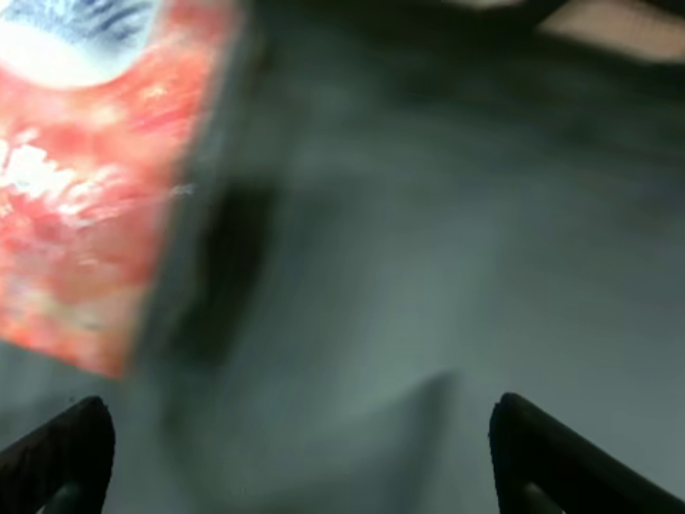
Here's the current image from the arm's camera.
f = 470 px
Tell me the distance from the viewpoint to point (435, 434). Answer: 122 millimeters.
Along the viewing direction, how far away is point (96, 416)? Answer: 85 millimeters.
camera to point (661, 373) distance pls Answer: 127 millimeters.
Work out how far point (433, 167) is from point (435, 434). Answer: 68 millimeters.
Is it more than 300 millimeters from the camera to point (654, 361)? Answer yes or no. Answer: No.
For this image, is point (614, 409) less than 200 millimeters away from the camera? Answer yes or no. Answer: Yes.
